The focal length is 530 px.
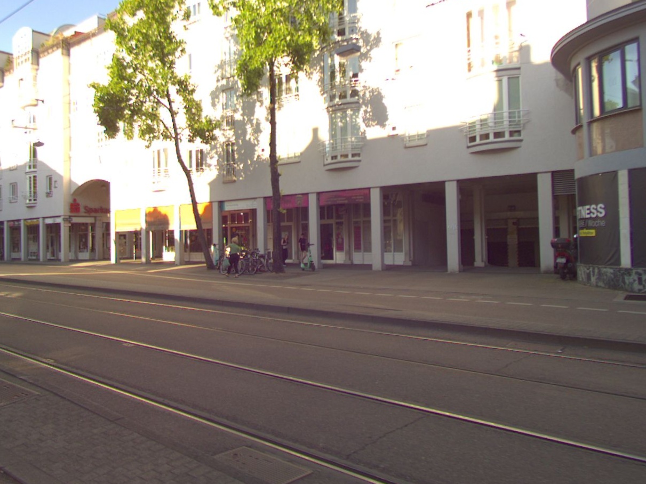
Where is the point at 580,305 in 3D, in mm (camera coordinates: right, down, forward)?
(5685, 1368, 12657)

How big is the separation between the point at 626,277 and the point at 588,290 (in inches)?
45.2

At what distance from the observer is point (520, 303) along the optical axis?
1314cm

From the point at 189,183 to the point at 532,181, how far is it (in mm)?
17703

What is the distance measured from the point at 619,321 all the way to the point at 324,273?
1597cm

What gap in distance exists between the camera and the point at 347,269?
26.9 m

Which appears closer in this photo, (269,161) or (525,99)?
(525,99)

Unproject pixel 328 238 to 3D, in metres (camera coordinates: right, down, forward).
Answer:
(0.24, -0.20, 31.52)

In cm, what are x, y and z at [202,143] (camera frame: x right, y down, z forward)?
(-559, -444, 2416)

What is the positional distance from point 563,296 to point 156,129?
19465 millimetres

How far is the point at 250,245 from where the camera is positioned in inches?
1217

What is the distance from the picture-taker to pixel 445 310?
36.9 feet

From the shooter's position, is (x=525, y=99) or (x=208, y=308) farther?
(x=525, y=99)

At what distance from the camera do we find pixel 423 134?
71.2ft

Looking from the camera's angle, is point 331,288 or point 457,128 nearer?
point 331,288

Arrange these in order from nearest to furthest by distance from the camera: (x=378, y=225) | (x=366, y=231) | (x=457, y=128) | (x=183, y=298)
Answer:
(x=183, y=298), (x=457, y=128), (x=378, y=225), (x=366, y=231)

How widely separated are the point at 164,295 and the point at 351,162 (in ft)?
37.7

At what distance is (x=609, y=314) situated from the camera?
10789 mm

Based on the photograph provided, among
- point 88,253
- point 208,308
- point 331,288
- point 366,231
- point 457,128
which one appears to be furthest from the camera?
point 88,253

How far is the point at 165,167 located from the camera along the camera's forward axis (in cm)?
3361

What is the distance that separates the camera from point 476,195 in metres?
27.1

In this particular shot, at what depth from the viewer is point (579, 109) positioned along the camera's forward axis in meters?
15.6

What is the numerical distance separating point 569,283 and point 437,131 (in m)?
7.42
